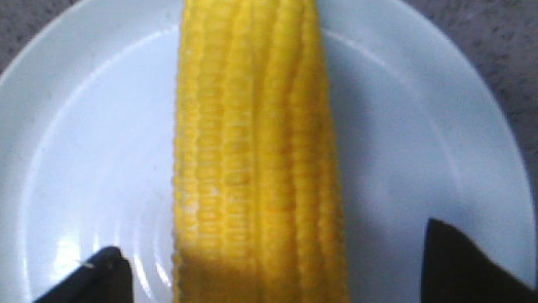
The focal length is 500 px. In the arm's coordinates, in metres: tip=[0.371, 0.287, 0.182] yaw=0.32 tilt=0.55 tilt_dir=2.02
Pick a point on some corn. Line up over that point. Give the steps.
Corn: pixel (255, 163)
Going straight down, the gripper lands at: (285, 277)
Gap right in the image ≈ -0.008 m
Gap up in the image ≈ 0.028 m
Image right, in the arm's axes = (cos(yaw), sin(yaw)) = (cos(0.32), sin(0.32)) = (0.949, 0.315)
Image up, in the arm's axes = (-sin(yaw), cos(yaw)) = (-0.315, 0.949)
Move = gap right · image right + gap up · image up = -0.008 · (0.949, 0.315) + 0.028 · (-0.315, 0.949) = (-0.016, 0.024) m
New position = tip + move = (0.371, 0.287) + (-0.016, 0.024) = (0.355, 0.311) m
Distance to move = √((-0.016)² + 0.024²) = 0.029 m
Lined up to begin with (within 0.02 m)? 0.029 ≥ 0.02, so no
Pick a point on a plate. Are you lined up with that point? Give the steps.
Plate: pixel (79, 142)
Going straight down, the gripper lands at: (285, 277)
Gap right in the image ≈ -0.074 m
Gap up in the image ≈ 0.044 m
Image right, in the arm's axes = (cos(yaw), sin(yaw)) = (cos(0.32), sin(0.32)) = (0.949, 0.315)
Image up, in the arm's axes = (-sin(yaw), cos(yaw)) = (-0.315, 0.949)
Move = gap right · image right + gap up · image up = -0.074 · (0.949, 0.315) + 0.044 · (-0.315, 0.949) = (-0.084, 0.018) m
New position = tip + move = (0.371, 0.287) + (-0.084, 0.018) = (0.287, 0.305) m
Distance to move = √((-0.084)² + 0.018²) = 0.086 m
Lined up (within 0.02 m)? 0.086 ≥ 0.02, so no
